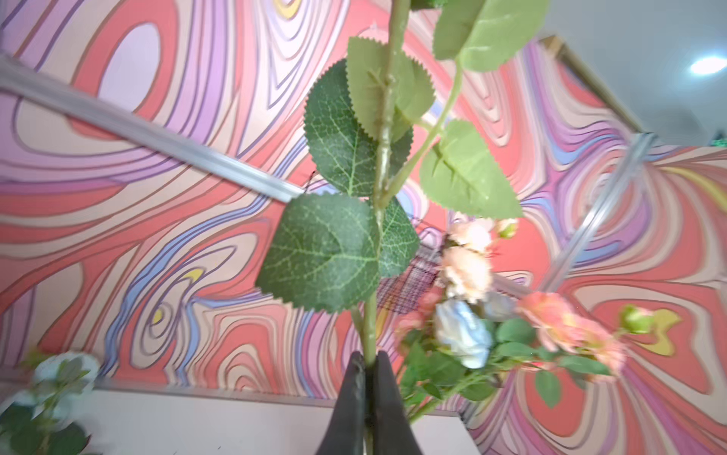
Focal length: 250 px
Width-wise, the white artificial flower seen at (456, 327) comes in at 2.1 inches.
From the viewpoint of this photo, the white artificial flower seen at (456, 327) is 11.9 inches away.
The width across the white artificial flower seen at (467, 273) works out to 2.5 inches.
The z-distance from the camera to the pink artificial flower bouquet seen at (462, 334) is 11.8 inches.
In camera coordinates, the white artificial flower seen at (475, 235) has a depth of 15.0 inches.
